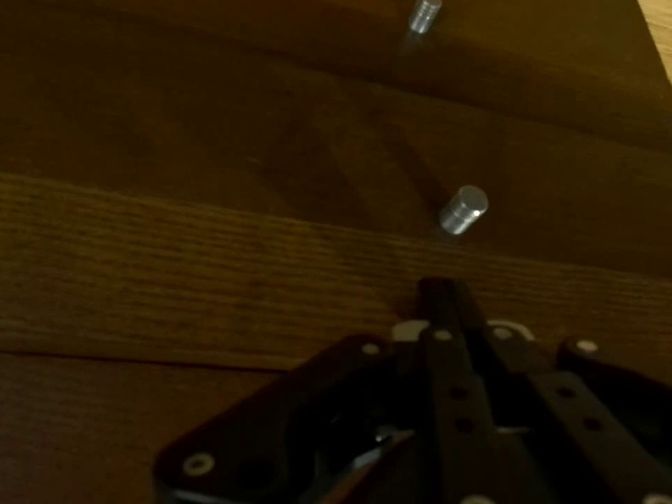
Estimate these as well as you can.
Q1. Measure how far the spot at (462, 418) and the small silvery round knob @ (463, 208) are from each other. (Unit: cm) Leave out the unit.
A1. 13.0

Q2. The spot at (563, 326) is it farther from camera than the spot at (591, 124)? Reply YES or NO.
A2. NO.

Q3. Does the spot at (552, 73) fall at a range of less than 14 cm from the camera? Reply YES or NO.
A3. NO.

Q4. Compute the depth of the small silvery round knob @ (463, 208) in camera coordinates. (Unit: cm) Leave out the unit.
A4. 20.7

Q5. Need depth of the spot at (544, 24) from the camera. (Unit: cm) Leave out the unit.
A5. 32.3

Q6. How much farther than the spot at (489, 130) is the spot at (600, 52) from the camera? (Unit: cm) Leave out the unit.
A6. 6.6

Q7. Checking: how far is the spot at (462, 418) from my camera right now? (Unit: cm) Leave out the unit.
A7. 8.9

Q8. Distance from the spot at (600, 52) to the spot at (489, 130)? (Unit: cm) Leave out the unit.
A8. 13.0

